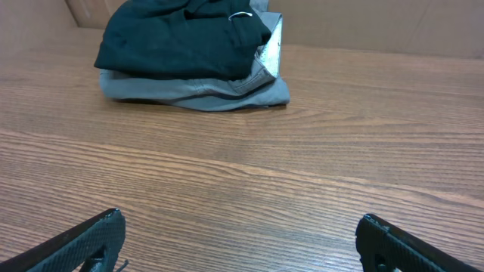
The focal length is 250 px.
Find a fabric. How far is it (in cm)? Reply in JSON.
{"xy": [174, 38], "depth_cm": 32.4}
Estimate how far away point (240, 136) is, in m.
0.315
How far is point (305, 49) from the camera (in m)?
0.523
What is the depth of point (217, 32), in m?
0.324
